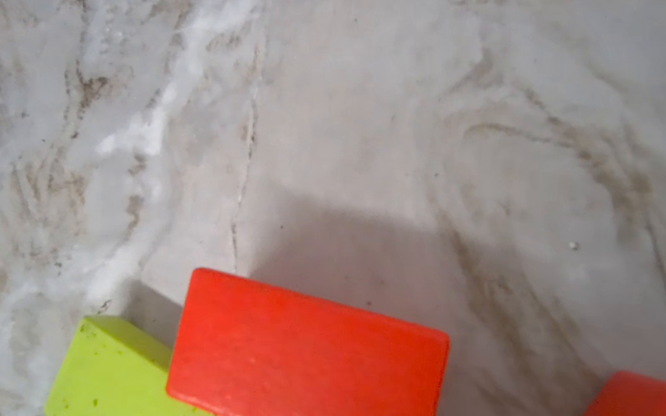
(1) Tell me how far into the scene the spot at pixel (581, 344) sits, measured from the camera. (Unit: millimetres) A rough figure will do. Tell me briefly.
Solution: Roughly 103 millimeters.
(2) Estimate the camera's range to the spot at pixel (256, 413). (Unit: millimetres) A rough figure will do. Tell me briefly.
Solution: Close to 91 millimeters.
(3) Depth reading at the spot at pixel (28, 309)? (Unit: millimetres) A rough figure will do. Answer in a sentence.
Solution: The depth is 144 millimeters.
(4) Checking: how far is the spot at pixel (312, 357) from my camera right now? (Unit: millimetres) A rough figure will do. Tell me briefly.
Solution: About 90 millimeters.
(5) Depth to the spot at pixel (359, 137), please. (Unit: millimetres) A rough figure will do. Tell me briefly.
Solution: Approximately 128 millimeters.
(6) the depth at the spot at pixel (605, 269)? (Unit: millimetres) A rough figure will do. Answer in a sentence.
Solution: It's roughly 105 millimeters from the lens.
(7) Estimate the true distance between the spot at pixel (312, 357) and the spot at pixel (42, 78). (Unit: millimetres) A rough figure will do. Tell me briefly.
Solution: Approximately 144 millimeters.
(8) What's the 3D distance the spot at pixel (581, 344) to the spot at pixel (28, 309)? (Unit: millimetres) A rough figure will do. Answer in a sentence.
Solution: It comes to 170 millimeters.
